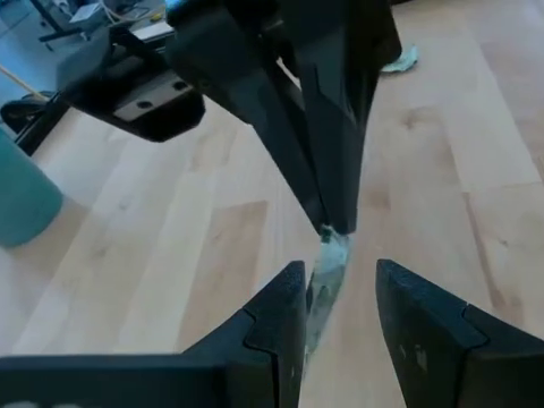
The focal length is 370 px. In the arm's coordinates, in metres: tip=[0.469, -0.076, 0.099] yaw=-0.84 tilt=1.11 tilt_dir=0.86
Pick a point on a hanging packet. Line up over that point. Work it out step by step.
Hanging packet: at (328, 270)
Where the gripper would land: (338, 271)
Offset right in the image ≈ -0.003 m
Offset up in the image ≈ -0.002 m
Image right, in the arm's axes = (cos(yaw), sin(yaw)) = (cos(-0.84), sin(-0.84)) = (0.667, -0.745)
Image up, in the arm's axes = (-sin(yaw), cos(yaw)) = (0.745, 0.667)
Move = offset right * image right + offset up * image up = -0.003 * (0.667, -0.745) + (-0.002) * (0.745, 0.667) = (-0.003, 0.001) m
Target = tip + move = (0.469, -0.076) + (-0.003, 0.001) = (0.466, -0.075) m
Length of the move = sqrt((-0.003)^2 + 0.001^2) = 0.003 m
Lined up before moving (within 0.02 m)? 0.003 < 0.02, so yes
